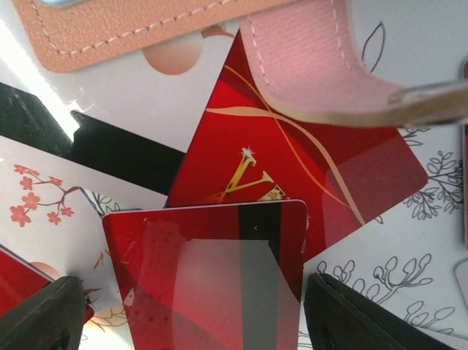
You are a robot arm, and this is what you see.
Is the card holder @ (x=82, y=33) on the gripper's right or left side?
left
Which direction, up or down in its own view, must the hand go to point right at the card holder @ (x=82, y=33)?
up
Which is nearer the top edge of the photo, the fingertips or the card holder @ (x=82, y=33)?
the card holder @ (x=82, y=33)
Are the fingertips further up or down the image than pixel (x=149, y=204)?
down
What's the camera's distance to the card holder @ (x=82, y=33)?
63 millimeters
